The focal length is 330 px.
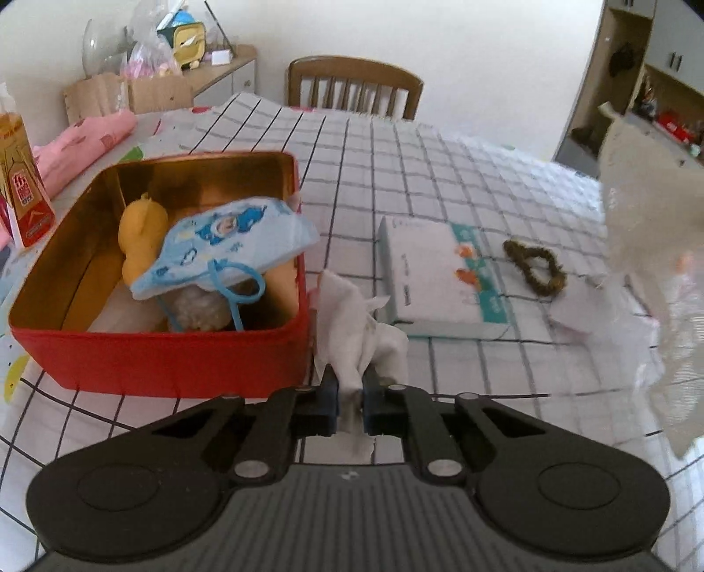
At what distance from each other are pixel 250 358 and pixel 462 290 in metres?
0.15

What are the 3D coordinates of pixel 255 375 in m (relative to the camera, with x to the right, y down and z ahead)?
(-0.046, 0.041, 0.154)

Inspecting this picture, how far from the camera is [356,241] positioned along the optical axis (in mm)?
282

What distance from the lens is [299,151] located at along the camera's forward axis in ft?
1.27

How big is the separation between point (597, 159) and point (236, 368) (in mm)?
3038

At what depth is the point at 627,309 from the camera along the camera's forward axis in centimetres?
27.4

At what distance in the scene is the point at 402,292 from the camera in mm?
216

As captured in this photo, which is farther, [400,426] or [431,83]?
[431,83]

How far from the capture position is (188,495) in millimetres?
47

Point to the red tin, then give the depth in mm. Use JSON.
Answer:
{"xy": [176, 365], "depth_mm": 141}

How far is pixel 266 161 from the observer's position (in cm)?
25.6

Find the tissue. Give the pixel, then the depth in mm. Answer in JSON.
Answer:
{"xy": [359, 324], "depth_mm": 135}

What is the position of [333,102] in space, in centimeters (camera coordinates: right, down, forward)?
(-5.4, -67.5, 103.1)

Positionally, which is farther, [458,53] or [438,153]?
[458,53]

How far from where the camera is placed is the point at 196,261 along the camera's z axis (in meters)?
0.17

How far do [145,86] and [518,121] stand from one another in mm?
1293

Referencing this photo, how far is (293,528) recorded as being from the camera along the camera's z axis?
0.145 feet

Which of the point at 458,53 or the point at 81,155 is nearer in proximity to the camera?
the point at 81,155

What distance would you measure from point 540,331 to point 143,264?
298 millimetres
